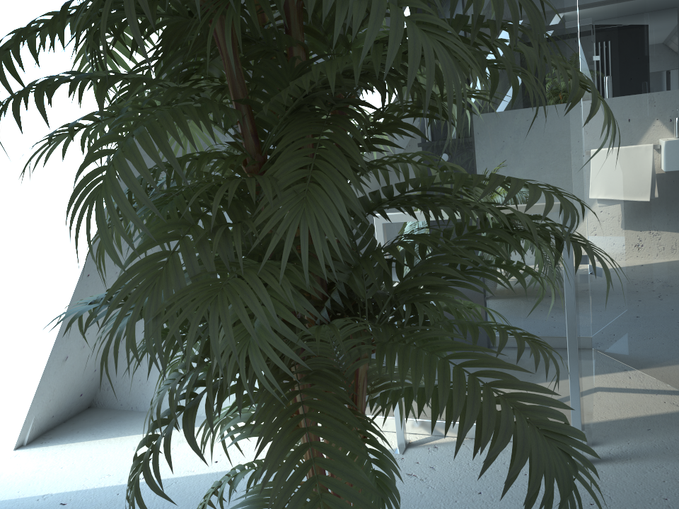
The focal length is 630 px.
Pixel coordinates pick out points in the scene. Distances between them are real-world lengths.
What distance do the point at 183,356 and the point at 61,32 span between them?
53cm

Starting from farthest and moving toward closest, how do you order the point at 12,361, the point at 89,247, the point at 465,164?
the point at 12,361
the point at 465,164
the point at 89,247

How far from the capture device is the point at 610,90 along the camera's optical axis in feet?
8.67

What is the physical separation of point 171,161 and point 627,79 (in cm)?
232

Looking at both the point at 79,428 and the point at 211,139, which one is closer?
the point at 211,139

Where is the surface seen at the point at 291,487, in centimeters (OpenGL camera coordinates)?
(-7, -31, -85)

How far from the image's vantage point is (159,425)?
0.96 m

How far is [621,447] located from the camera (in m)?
2.12

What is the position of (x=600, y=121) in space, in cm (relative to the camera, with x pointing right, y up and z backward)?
(114, 58, -274)

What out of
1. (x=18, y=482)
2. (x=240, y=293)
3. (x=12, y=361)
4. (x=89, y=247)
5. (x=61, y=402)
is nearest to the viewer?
(x=240, y=293)

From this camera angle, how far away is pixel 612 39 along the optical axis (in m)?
2.58

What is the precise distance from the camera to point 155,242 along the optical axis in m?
0.76

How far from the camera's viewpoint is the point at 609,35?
2.60 m

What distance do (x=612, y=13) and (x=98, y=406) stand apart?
2.88 meters

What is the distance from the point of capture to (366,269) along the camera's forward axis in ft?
3.06

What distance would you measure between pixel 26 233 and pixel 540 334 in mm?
1904

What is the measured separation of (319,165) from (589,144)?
2364 mm

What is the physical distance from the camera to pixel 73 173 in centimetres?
221

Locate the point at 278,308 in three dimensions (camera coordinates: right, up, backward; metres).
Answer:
(-0.08, -0.07, -0.84)

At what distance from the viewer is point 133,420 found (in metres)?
2.81

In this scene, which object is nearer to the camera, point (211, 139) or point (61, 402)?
point (211, 139)

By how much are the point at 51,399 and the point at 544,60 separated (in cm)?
247

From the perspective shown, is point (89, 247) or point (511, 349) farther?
point (511, 349)
